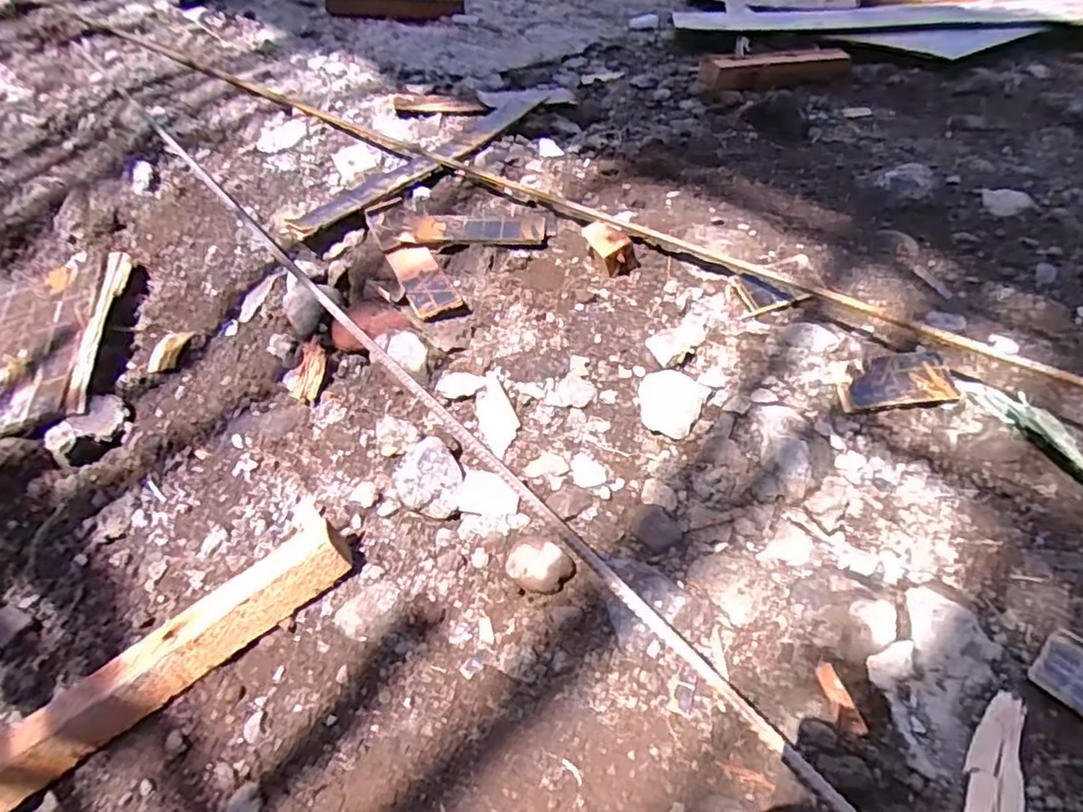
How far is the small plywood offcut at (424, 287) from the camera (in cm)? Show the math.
Edges: (402, 247), (439, 315)
Physical size ≈ 10.2 cm
Apparent size = sqrt((439 - 402)^2 + (315 - 247)^2) = 77 px
Focal length ≈ 640 px
Distance = focal length * physical size / apparent size = 640 * 10.2 / 77 = 84.8 cm
